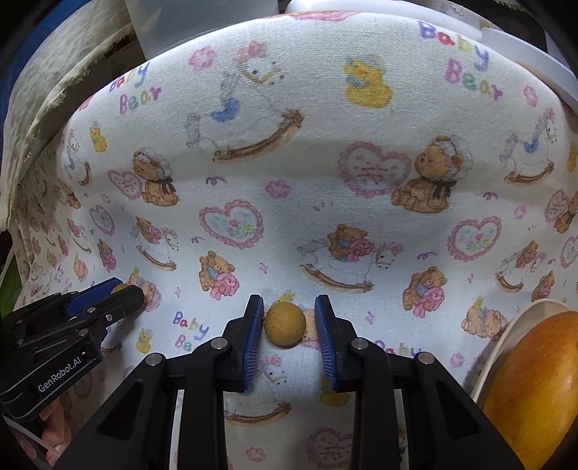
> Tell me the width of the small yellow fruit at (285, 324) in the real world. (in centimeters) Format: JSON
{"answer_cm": 2.2}
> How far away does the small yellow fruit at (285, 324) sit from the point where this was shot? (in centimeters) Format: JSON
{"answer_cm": 10.8}
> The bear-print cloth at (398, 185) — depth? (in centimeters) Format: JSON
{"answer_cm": 8.0}
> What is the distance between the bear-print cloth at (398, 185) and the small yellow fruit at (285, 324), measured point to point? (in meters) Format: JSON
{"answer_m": 0.084}
